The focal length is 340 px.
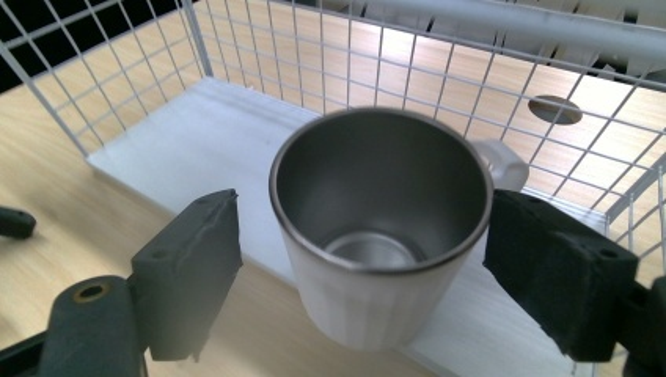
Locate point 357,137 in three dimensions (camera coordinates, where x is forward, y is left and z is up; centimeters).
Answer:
(16.8, -1.2, 2.5)

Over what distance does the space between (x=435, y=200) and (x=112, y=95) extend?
1.290 ft

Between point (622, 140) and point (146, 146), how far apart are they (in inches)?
17.23

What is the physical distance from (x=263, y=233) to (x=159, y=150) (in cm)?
13.7

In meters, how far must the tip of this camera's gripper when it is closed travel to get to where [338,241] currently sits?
0.095

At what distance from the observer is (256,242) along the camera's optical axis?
235 mm

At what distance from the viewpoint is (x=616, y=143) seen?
0.314 meters

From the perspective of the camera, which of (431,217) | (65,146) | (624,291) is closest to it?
(624,291)

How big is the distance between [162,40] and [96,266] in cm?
36.2

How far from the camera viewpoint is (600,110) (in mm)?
347

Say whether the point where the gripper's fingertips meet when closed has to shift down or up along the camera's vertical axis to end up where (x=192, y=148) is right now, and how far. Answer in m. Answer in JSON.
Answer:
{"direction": "up", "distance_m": 0.042}

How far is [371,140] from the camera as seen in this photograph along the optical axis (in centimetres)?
17.0

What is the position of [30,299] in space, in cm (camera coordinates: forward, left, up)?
(23.2, 20.6, -7.6)

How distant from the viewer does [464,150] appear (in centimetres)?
14.3

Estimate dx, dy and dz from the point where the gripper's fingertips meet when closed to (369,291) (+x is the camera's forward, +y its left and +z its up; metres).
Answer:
(0.006, -0.004, -0.029)

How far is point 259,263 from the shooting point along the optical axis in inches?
8.88

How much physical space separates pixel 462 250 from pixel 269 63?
0.393 metres

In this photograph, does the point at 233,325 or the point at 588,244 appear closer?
the point at 588,244

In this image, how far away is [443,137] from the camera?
0.150m

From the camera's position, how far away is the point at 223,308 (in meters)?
0.222

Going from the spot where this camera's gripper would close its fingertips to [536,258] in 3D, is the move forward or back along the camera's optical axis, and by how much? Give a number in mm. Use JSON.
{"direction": "back", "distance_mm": 33}

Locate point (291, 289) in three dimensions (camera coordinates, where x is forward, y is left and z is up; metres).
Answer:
(0.228, 0.027, -0.068)

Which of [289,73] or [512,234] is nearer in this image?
[512,234]

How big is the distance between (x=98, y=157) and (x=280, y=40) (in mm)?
281

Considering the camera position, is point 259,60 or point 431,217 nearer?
point 431,217

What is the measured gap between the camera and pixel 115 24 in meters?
0.853

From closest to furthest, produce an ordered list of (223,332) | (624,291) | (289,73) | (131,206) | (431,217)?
(624,291) < (431,217) < (223,332) < (131,206) < (289,73)
